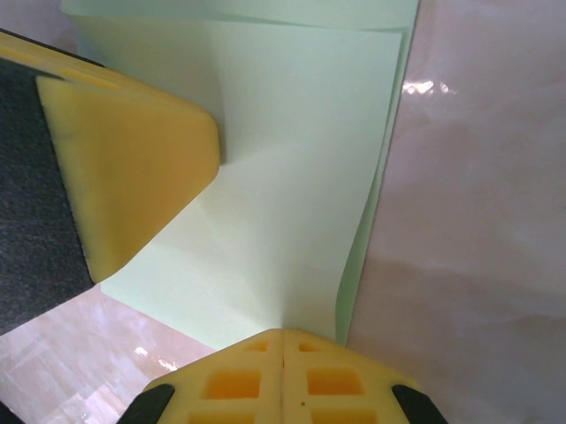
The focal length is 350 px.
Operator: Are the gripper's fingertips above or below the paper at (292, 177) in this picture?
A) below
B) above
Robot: A)
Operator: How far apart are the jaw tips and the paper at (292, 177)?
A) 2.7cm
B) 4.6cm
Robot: B)
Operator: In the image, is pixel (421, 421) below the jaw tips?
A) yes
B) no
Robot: A)
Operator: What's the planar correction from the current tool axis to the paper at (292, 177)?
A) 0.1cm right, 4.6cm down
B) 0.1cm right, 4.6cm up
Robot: B)
